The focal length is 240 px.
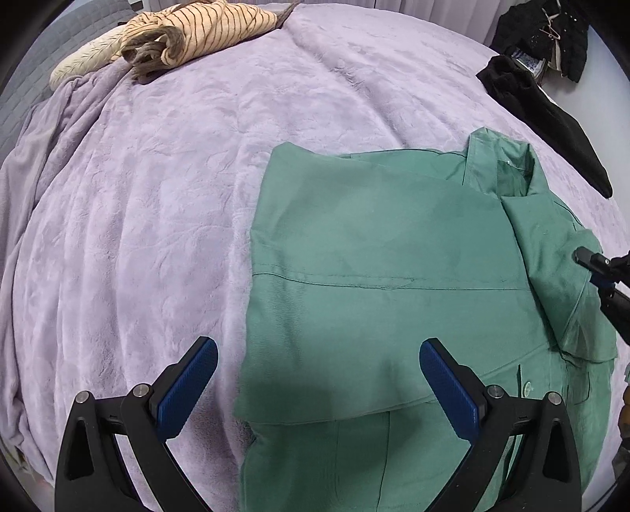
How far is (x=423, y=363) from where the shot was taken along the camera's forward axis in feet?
0.333

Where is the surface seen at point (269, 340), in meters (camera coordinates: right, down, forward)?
(-0.030, 0.046, 0.147)

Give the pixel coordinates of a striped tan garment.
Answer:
[189, 35]

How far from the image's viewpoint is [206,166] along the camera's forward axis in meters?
0.220

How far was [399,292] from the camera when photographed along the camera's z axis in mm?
171

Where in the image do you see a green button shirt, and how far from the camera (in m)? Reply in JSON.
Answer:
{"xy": [377, 252], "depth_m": 0.179}

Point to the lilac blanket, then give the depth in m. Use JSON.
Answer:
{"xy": [157, 196], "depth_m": 0.207}

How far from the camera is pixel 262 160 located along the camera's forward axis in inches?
8.18

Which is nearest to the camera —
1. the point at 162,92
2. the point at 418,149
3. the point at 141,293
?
the point at 141,293

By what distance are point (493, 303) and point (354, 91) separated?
30.4cm

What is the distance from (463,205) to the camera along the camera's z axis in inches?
7.77

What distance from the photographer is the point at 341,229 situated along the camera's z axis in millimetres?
182

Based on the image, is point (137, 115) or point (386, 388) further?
point (137, 115)

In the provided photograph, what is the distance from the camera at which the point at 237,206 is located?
0.638ft

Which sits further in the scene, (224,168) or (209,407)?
(224,168)

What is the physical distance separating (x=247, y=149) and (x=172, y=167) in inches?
3.75

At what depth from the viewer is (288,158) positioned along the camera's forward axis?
0.186m

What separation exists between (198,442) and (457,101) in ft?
1.773

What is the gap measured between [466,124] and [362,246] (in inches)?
10.80

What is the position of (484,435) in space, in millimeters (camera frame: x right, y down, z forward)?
(48, 47, 44)
